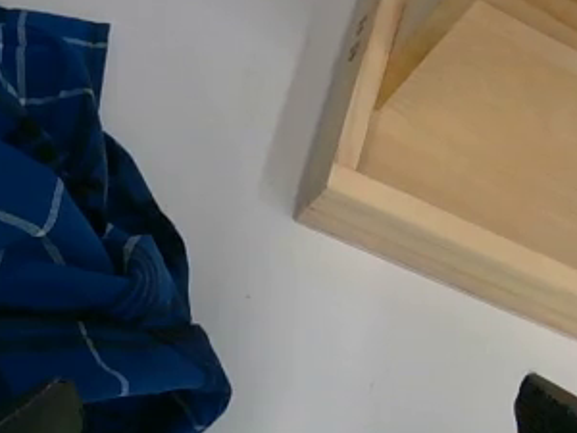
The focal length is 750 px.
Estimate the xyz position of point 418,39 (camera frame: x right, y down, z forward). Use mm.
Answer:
(71, -96, 425)

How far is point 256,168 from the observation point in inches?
17.50

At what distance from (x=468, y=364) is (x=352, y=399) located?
80mm

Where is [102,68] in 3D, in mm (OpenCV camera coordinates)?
(-104, -82, 431)

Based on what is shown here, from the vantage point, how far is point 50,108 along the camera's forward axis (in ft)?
1.219

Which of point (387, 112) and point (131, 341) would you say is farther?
point (387, 112)

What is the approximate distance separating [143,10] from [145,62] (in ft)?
0.116

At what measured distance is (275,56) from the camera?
1.576 ft

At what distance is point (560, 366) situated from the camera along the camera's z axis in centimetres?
46.4

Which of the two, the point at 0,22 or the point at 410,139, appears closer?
the point at 0,22

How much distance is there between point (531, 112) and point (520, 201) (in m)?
0.072

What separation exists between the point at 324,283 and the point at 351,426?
0.082 meters

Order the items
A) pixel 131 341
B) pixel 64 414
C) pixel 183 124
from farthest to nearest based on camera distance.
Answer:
pixel 183 124
pixel 131 341
pixel 64 414

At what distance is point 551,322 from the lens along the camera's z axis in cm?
46.5

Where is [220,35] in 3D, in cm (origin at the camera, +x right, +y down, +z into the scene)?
(-4.2, -10.9, 47.2)

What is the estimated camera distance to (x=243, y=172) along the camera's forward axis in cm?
44.1

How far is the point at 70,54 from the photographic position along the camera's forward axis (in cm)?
39.0

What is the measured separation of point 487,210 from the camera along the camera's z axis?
486mm

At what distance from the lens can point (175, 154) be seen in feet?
1.411

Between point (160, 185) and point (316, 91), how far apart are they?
0.403 ft

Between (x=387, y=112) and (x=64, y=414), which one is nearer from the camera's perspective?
(x=64, y=414)

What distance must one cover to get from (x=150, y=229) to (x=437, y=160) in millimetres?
202

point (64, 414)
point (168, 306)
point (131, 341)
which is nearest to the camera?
point (64, 414)
